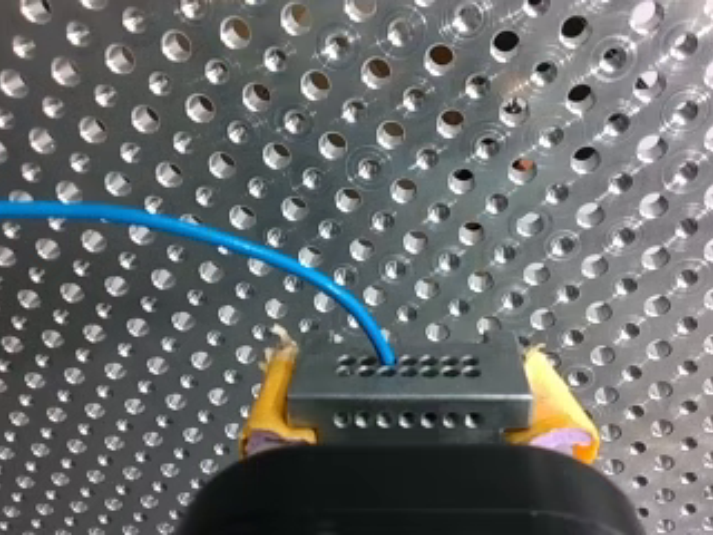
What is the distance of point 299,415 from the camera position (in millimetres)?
114

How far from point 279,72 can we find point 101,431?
7.56 inches

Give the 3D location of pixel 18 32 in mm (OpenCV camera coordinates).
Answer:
(-107, -75, 223)

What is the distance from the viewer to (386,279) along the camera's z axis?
0.814ft

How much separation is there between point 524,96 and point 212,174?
0.356 ft

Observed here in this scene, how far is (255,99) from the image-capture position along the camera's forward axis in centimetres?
22.5

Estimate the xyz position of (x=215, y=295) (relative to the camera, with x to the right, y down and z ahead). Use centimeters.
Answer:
(-5.5, 1.1, 26.4)

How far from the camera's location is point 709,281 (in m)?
0.228

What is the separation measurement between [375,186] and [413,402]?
129mm

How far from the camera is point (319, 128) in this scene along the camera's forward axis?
0.731 ft

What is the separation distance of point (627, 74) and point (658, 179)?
36 millimetres

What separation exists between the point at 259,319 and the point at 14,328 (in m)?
0.107

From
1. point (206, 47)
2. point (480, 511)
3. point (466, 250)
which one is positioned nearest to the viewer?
point (480, 511)

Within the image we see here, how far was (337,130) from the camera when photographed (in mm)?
222

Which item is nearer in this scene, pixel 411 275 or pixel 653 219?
pixel 653 219

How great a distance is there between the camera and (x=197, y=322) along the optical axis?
0.273m

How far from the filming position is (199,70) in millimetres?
220

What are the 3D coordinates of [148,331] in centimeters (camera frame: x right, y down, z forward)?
(-8.5, 2.6, 27.9)

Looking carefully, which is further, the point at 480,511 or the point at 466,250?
the point at 466,250

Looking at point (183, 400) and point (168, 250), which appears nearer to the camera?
point (168, 250)

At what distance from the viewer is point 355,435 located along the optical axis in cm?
11.3

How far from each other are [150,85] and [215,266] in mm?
71

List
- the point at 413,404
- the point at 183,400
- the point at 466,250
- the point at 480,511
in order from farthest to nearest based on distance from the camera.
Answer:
the point at 183,400
the point at 466,250
the point at 413,404
the point at 480,511
